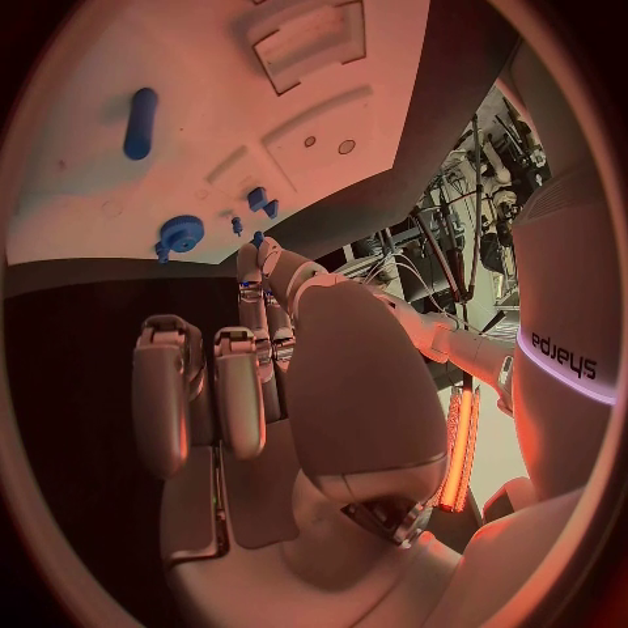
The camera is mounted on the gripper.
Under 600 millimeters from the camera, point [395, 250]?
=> no
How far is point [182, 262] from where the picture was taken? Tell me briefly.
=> 297 millimeters or so.
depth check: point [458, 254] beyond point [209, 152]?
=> yes
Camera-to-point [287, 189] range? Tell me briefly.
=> The depth is 221 millimeters.
